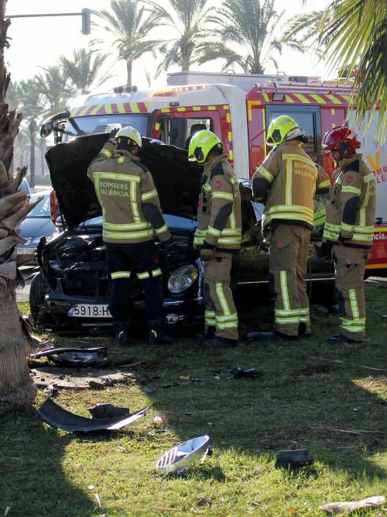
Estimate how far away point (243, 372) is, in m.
6.500
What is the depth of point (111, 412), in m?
5.145
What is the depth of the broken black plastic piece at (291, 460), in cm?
425.4
